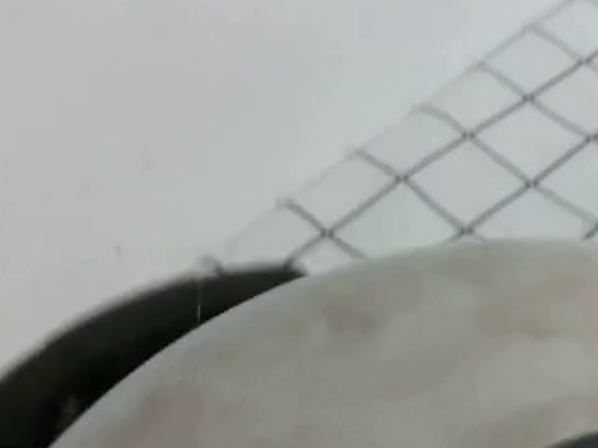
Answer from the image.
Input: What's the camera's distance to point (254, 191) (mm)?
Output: 541
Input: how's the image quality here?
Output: it's pretty soft and blurry, with little fine detail.
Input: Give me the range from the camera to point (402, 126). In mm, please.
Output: 620
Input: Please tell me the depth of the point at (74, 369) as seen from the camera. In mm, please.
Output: 243
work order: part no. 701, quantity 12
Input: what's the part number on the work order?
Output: the part number is 701.
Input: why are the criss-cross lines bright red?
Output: they're not red, they're dark grey.
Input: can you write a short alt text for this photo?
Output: a close-up of a pale, blotchy curved surface with a dark curved shape behind it and a criss-cross pattern against a whitish background.
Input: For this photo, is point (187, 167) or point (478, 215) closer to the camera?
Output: point (187, 167)
